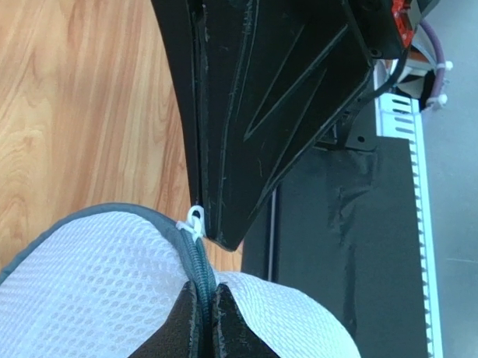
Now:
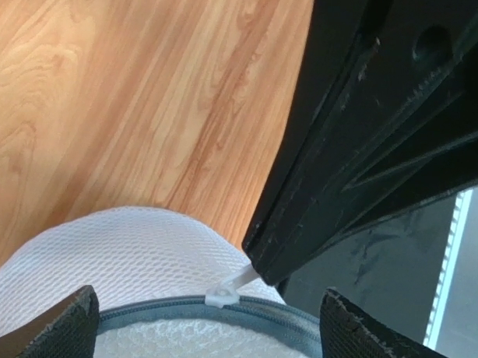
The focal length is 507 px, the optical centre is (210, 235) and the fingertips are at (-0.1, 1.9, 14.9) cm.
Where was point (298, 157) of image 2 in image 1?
[197, 125]
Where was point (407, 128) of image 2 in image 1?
[273, 68]
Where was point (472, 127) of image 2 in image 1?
[321, 46]
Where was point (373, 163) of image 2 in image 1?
[259, 107]
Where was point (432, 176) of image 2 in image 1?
[321, 103]
